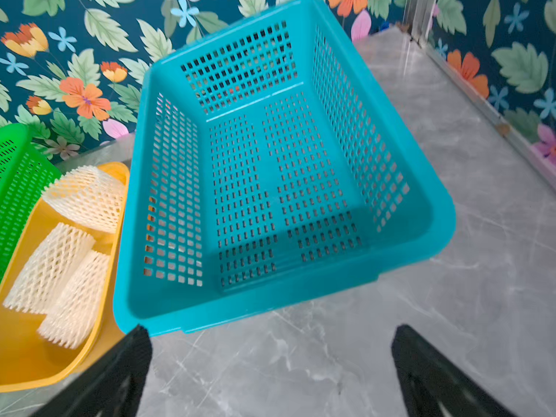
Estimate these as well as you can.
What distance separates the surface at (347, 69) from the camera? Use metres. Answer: 0.251 m.
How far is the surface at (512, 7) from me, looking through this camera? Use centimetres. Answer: 28.9 cm.
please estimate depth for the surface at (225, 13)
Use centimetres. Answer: 34.8 cm.
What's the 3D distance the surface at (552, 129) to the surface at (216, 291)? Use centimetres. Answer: 41.1 cm.
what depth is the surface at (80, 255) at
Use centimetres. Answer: 31.8 cm.
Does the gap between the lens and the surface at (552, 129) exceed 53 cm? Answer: No.
